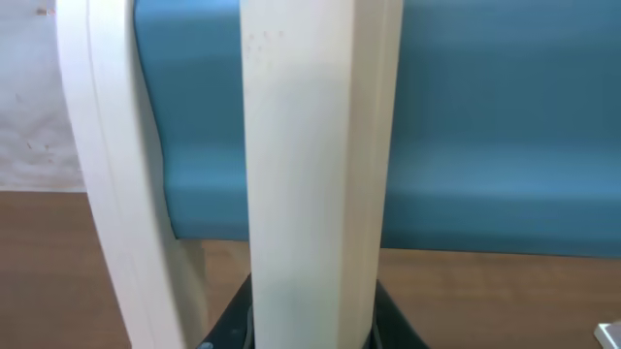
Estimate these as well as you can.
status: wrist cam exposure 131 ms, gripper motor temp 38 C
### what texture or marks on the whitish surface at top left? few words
wrinkled, with small dark specks

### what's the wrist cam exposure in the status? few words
131 ms

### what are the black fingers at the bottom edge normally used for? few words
gripping objects

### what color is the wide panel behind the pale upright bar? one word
Blue

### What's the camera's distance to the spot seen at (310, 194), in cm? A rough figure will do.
5

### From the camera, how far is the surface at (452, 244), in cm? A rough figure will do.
8

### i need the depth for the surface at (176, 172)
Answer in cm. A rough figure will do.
8

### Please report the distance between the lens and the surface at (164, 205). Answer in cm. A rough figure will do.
8

